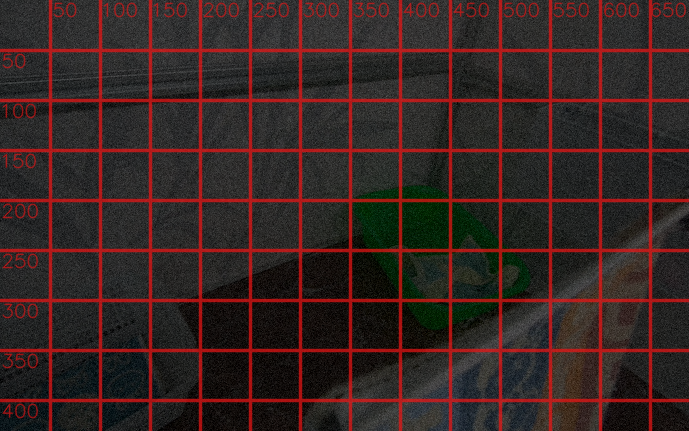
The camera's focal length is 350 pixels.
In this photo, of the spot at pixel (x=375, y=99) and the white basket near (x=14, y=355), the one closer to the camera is the white basket near (x=14, y=355).
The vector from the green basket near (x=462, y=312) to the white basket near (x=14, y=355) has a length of 731 mm.
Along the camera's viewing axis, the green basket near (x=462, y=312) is 651 mm out.
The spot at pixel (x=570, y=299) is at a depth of 142 mm.
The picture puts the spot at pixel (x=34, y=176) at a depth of 501 mm.
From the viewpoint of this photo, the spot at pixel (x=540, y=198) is 689 mm away.
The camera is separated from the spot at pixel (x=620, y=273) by 166 mm.
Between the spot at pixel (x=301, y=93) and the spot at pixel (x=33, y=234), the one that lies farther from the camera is the spot at pixel (x=301, y=93).
